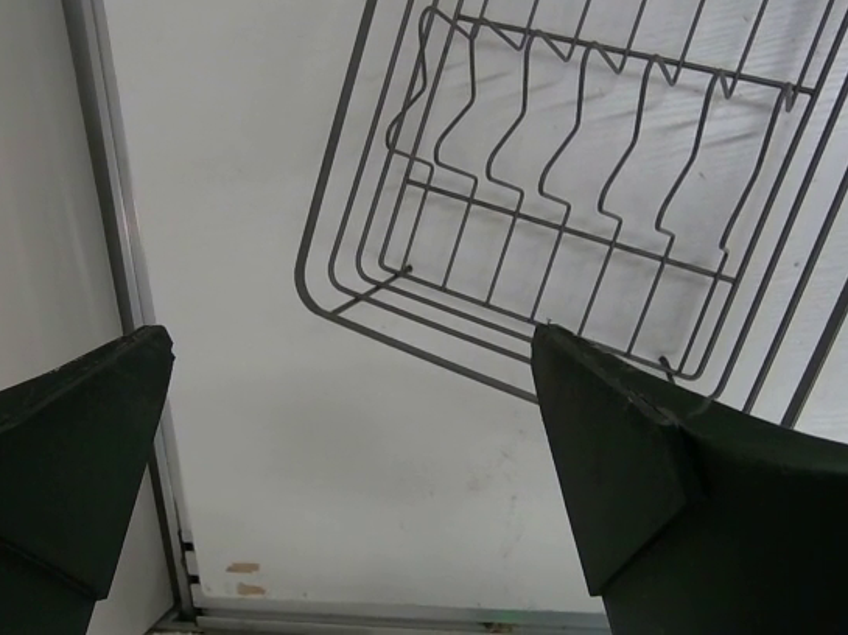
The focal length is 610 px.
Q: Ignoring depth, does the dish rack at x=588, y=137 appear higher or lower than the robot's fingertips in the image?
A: higher
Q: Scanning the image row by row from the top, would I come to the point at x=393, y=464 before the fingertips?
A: no
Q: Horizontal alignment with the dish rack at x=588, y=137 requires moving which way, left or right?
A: right
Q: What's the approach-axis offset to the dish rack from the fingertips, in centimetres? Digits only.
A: 22.5
